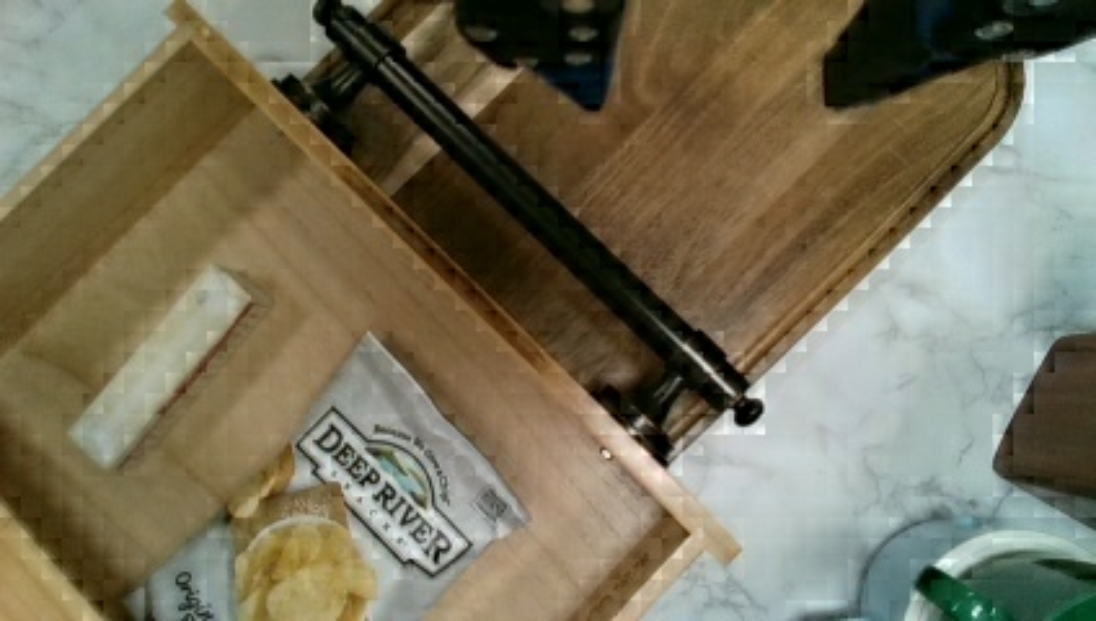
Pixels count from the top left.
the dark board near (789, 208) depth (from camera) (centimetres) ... 46
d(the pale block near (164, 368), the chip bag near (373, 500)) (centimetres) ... 13
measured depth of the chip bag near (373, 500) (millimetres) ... 400
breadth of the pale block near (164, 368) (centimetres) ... 3
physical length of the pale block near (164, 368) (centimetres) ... 12
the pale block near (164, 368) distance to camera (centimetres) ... 42
